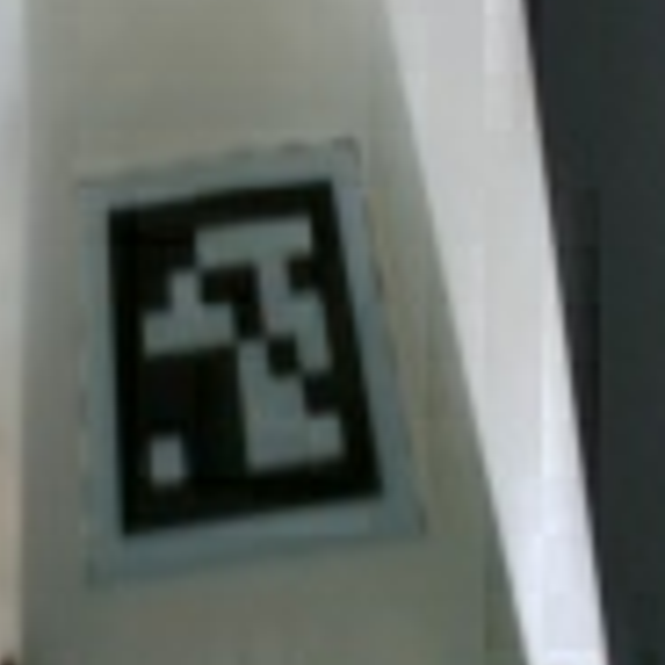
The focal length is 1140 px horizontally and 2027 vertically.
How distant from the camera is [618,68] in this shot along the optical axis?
173 mm

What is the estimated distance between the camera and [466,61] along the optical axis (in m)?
0.13

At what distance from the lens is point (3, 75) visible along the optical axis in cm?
14.9

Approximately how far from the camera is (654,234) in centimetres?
18.3

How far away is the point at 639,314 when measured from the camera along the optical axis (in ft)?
0.61

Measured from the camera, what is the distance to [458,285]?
0.14m

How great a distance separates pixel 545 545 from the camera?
0.15 m

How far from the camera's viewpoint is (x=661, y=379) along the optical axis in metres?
0.19

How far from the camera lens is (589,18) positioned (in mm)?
169
